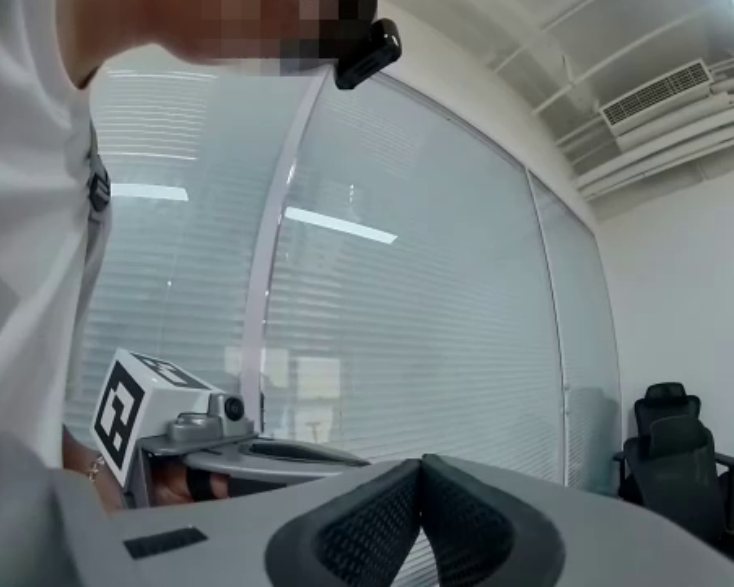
Operator: Compute the depth of the spot at pixel (381, 358) in camera coordinates. (in inches) Format: JSON
Robot: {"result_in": 20.0}
Operator: The spot at pixel (459, 322) vs the spot at pixel (248, 265), which is nearer the lens? Format: JSON
Robot: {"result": "spot at pixel (248, 265)"}
Operator: i need the depth for the spot at pixel (546, 394)
(in inches) Format: JSON
Robot: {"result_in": 27.1}
Operator: Tell me: the spot at pixel (459, 379) or the spot at pixel (627, 303), which is nearer the camera? Format: JSON
Robot: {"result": "spot at pixel (459, 379)"}
Operator: Estimate the camera's range to the spot at pixel (266, 163). (in inches) Format: JSON
Robot: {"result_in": 21.5}
Operator: Work out how far the spot at pixel (546, 394) is from the spot at pixel (459, 379). (in inches) Format: JSON
Robot: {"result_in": 17.7}
